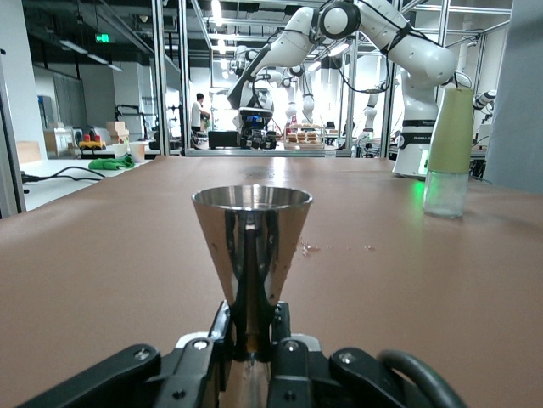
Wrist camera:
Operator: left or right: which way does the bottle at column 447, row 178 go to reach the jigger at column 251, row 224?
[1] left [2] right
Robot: [1]
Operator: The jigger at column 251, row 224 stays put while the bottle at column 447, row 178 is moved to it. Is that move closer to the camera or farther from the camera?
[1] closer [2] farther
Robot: [1]
